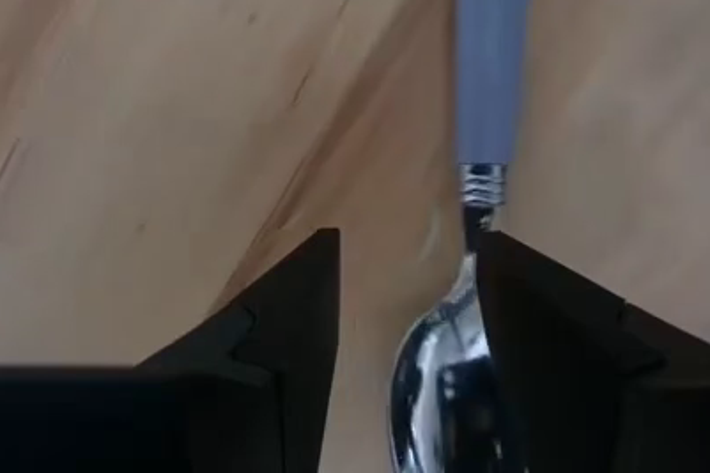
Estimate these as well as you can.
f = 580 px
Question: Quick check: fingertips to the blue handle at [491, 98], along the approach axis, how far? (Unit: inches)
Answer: 1.0

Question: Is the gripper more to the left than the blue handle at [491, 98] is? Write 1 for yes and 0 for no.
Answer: 1

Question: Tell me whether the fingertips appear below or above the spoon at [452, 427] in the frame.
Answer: above

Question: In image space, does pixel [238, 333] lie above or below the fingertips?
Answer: below

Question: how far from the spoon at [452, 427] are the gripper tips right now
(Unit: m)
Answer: 0.044

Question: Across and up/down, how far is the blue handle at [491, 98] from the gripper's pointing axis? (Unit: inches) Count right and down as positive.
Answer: [0.7, -1.0]

